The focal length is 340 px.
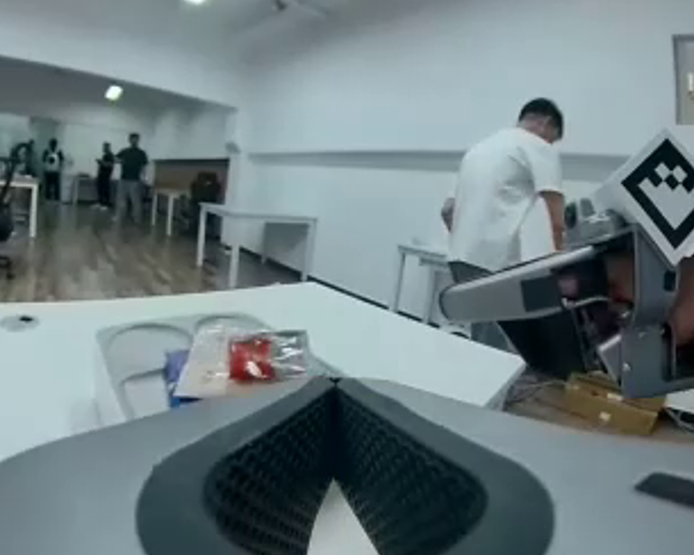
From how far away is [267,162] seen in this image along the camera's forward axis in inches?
164.18

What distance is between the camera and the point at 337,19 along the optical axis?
2970 mm

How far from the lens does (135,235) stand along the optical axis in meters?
4.544

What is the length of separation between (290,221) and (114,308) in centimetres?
291.5

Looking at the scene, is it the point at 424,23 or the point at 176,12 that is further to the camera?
the point at 176,12

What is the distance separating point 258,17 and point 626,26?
3.808 meters

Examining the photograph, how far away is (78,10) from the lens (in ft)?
8.038

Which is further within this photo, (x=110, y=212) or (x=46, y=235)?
(x=110, y=212)

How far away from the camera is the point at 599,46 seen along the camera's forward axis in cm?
155.9

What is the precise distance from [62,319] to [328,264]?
10.179 feet

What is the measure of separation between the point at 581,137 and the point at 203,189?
181.58 inches

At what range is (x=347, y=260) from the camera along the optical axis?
336.7cm

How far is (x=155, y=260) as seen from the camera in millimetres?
3605

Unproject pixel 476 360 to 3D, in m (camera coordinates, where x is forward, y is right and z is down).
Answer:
(0.593, 0.225, 0.149)

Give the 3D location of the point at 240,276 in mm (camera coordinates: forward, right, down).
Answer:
(3642, -1151, 7)

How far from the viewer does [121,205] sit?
4996mm

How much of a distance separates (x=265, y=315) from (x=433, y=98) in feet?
7.972

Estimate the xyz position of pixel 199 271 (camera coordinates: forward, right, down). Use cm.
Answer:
(349.0, -156.2, -2.7)

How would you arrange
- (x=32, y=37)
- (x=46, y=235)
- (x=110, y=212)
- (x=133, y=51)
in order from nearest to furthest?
1. (x=32, y=37)
2. (x=133, y=51)
3. (x=46, y=235)
4. (x=110, y=212)

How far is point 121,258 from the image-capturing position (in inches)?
133.10

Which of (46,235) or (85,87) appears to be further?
(85,87)

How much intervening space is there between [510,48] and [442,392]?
8.140 feet

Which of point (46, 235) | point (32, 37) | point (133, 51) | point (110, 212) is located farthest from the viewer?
point (110, 212)
